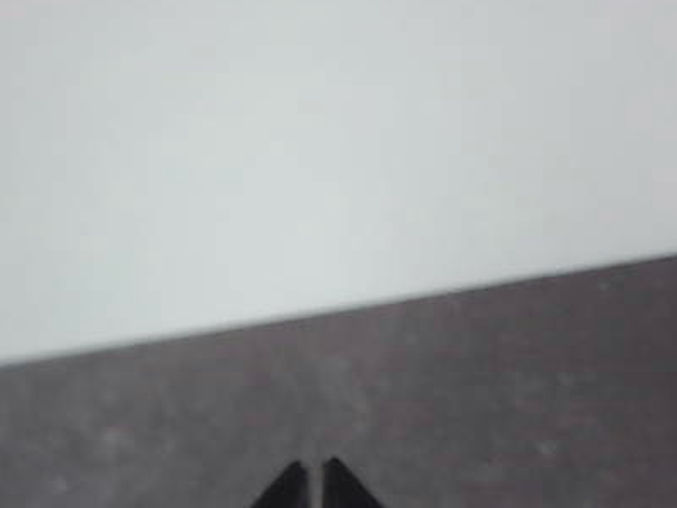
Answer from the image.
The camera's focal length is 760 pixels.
When you look at this photo, can you tell me which of the two, the point at (431, 427) or the point at (62, 259), is positioned farther away from the camera that took it?
A) the point at (431, 427) B) the point at (62, 259)

B

When you look at this photo, can you tell me which of the two, the point at (368, 68) or the point at (97, 269), is positioned farther away from the camera that took it?
A) the point at (97, 269) B) the point at (368, 68)

A

Looking at this photo, what's the depth of the point at (273, 80)?
A) 17.4 cm B) 158.4 cm C) 36.3 cm D) 75.8 cm

D

Could you estimate how far the point at (424, 354) is from the camera?
A) 70.8 cm B) 135.6 cm

A

